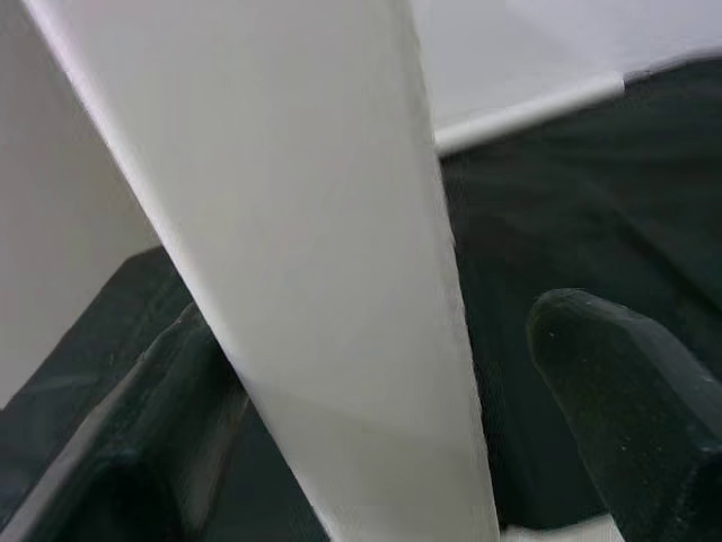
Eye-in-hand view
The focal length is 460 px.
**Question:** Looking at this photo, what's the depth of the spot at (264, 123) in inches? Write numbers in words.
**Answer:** Two inches

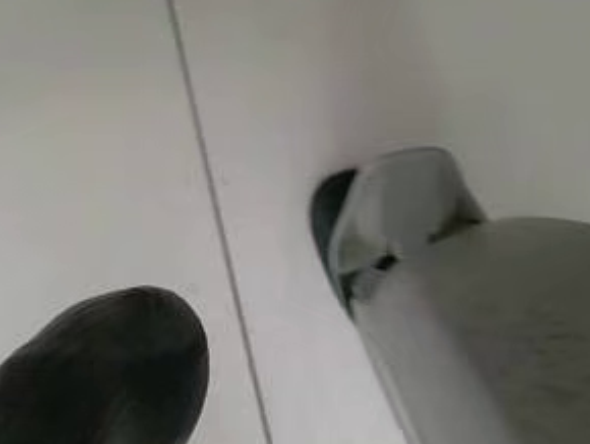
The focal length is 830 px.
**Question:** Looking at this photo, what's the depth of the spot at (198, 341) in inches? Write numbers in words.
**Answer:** Four inches

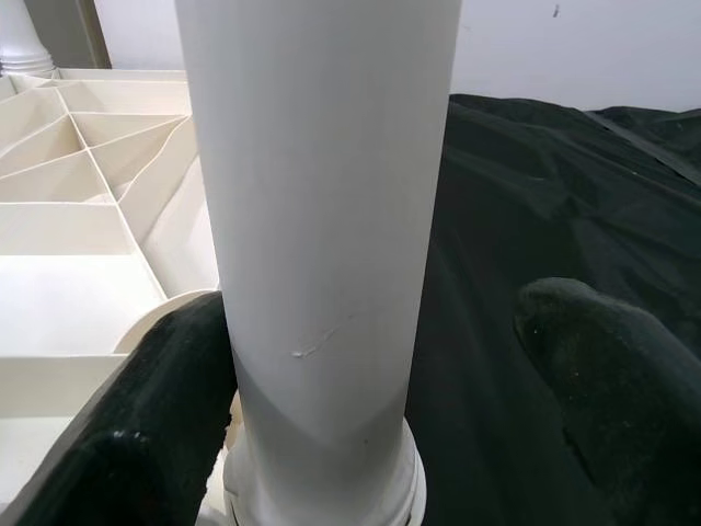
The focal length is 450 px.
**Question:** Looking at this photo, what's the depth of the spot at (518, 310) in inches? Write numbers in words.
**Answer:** Four inches

